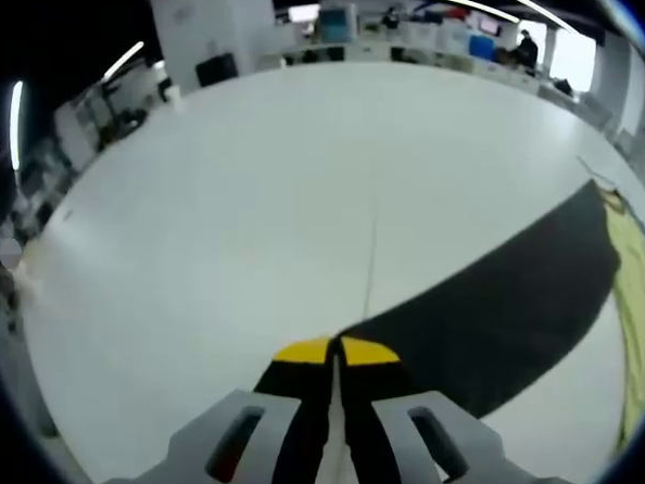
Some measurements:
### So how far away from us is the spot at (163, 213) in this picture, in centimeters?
about 21.5 cm

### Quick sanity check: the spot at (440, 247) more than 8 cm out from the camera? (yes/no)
yes

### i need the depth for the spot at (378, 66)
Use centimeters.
about 54.1 cm

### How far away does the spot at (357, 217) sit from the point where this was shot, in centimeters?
about 17.2 cm

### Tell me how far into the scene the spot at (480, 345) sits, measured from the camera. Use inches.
about 4.0 in

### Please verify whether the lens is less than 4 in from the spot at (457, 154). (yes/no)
no

